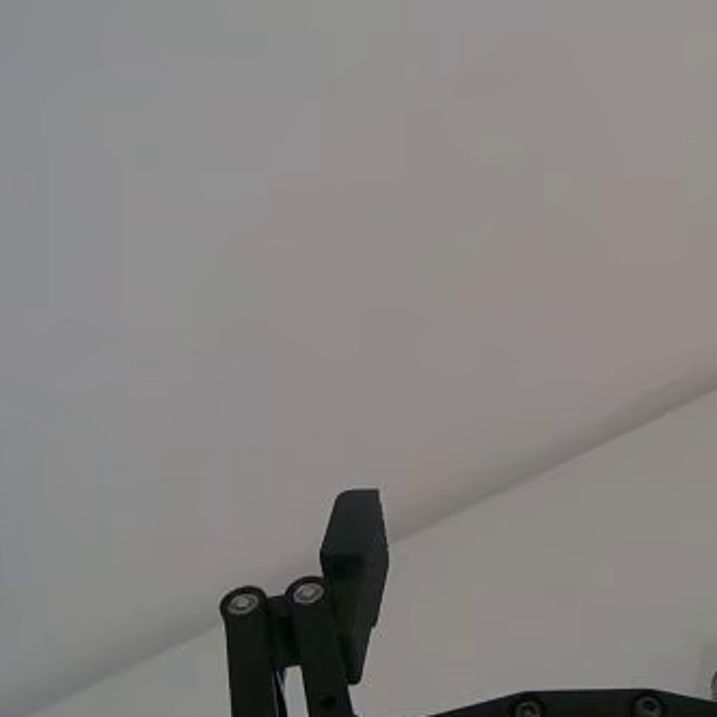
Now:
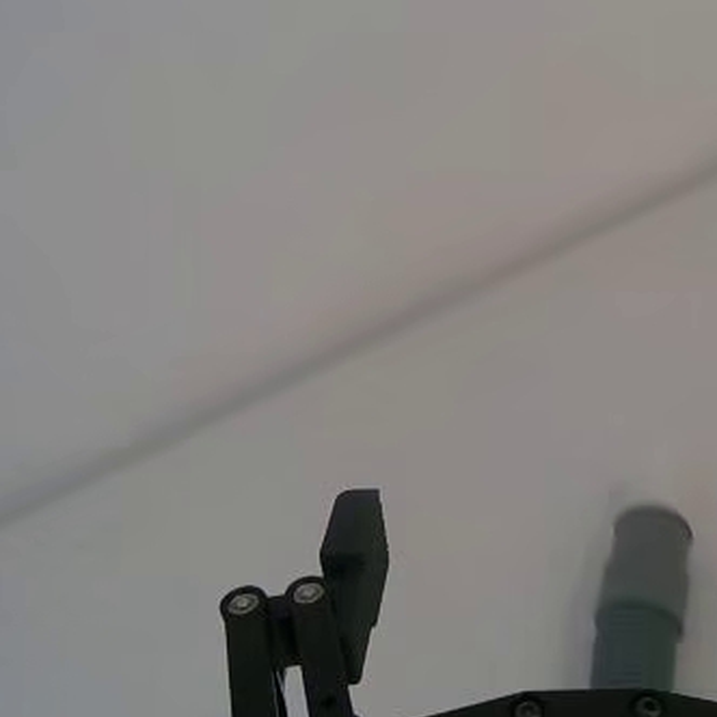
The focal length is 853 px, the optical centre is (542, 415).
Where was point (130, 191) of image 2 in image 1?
[265, 365]
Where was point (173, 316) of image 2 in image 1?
[291, 477]
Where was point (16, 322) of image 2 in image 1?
[156, 480]
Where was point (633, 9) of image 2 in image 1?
[712, 205]
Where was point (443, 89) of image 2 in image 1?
[541, 276]
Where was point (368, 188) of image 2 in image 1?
[471, 364]
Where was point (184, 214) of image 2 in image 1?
[309, 386]
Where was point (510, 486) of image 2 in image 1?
[602, 644]
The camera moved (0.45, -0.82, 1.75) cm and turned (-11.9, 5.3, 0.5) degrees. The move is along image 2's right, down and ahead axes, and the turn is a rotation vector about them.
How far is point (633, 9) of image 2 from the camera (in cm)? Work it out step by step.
Match in image 1: (712, 205)
Lens distortion: small
Corrected for the turn = (712, 205) rotated by (11.9, -5.3, -0.5) degrees = (638, 7)
Disparity in x = 638 - 633 = 5 px, too small to triangulate
Depth by eye: about 38.2 cm
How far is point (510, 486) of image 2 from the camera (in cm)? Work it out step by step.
Match in image 1: (602, 644)
Lens distortion: small
Corrected for the turn = (602, 644) rotated by (11.9, -5.3, -0.5) degrees = (523, 461)
Disparity in y = 461 - 486 = -25 px
Pixels from centre = 461 - 415 = 46 px
Depth = (focal length * move down - pixels from centre * move ahead) / disparity = (853 * (-0.82) - 46 * 1.75) / (-25) = (-699.46 - 80.5) / (-25) = -779.96 / (-25) = 31.2 cm
